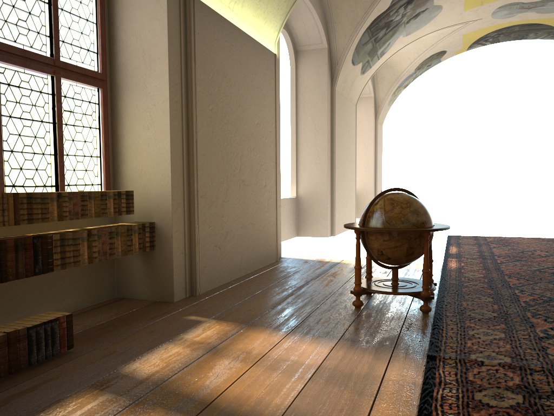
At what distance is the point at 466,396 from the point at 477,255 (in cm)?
704

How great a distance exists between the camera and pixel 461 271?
8042 mm

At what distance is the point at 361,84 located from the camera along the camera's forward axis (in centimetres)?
1604

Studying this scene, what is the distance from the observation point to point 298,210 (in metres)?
13.8

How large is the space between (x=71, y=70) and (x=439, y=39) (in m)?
16.1

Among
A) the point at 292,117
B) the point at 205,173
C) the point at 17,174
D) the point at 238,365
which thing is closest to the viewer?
the point at 238,365

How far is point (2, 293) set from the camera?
4.85 metres

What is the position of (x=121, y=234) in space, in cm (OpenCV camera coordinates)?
(-180, 20, 558)

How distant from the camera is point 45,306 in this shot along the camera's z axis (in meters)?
5.35

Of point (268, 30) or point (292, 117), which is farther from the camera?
point (292, 117)

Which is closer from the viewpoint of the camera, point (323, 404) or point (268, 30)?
point (323, 404)

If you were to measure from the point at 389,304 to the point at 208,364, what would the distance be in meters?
2.79

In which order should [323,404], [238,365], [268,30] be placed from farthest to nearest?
[268,30]
[238,365]
[323,404]

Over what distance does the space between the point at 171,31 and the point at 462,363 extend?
196 inches

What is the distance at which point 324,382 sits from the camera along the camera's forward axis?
11.9ft

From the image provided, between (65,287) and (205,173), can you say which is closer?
(65,287)

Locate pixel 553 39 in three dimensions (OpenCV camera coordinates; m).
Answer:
(11.36, -7.32, 19.72)

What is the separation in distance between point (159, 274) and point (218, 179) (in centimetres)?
169

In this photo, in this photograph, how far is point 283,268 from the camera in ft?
28.2

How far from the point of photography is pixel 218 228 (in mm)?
7074

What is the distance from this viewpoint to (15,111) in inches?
195

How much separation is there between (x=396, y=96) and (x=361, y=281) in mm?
17660

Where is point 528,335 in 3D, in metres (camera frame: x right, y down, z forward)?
(2.42, 1.13, 4.60)
